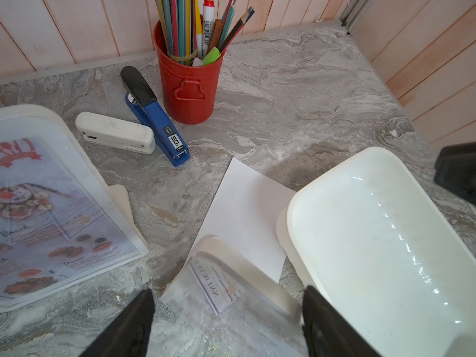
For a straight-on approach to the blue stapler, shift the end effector 119 mm left and 50 mm up.
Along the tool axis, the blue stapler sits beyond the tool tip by 240 mm.
